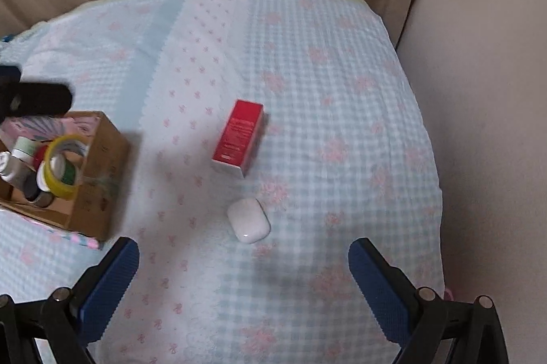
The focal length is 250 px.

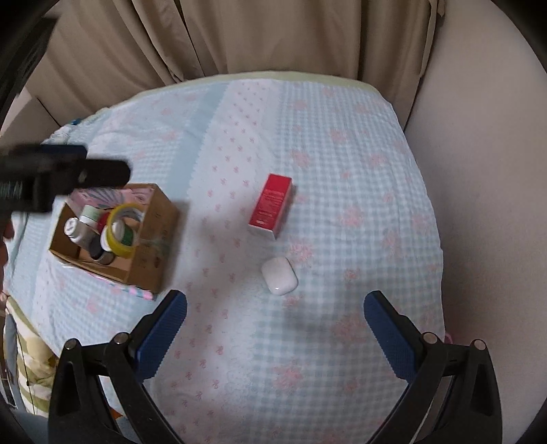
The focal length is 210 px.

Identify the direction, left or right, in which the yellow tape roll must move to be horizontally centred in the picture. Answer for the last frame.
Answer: Right
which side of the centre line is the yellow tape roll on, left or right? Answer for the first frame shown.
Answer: Left
